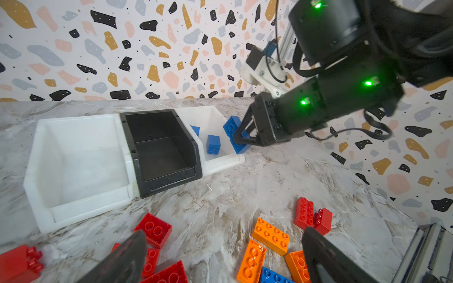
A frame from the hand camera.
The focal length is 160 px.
<question>In the camera view, which way is the white bin at (79,182) from the black bin at (161,143): left or right?</question>
<answer>left</answer>
<question>What lateral direction in this image must the studded blue lego at (213,143) travel to become aligned with the gripper?</question>
<answer>right</answer>
